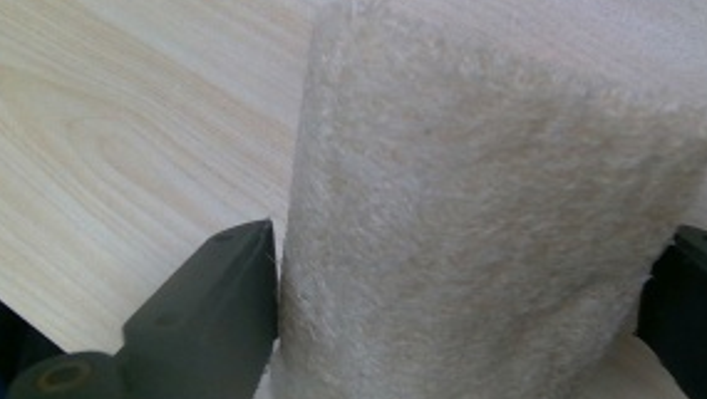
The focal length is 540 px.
what is distance of the desk at (x=73, y=73) to the camera -> ~17.7 cm
I want the one farther from the camera, the beige fuzzy roll at (x=470, y=268) or pixel (x=303, y=50). -> Pixel (x=303, y=50)
How much more remote from the camera is pixel (x=58, y=132) than pixel (x=244, y=115)? -> ~2.7 cm
Distance, pixel (x=365, y=249) to the desk at (x=73, y=73)? -> ~14.2 cm
Estimate how far from the lens pixel (x=497, y=325) is. -> ~7.5 cm
Roughly how far is pixel (x=244, y=115) from the beige fuzzy roll at (x=470, y=268) in the actual scene? -> ~10.1 cm
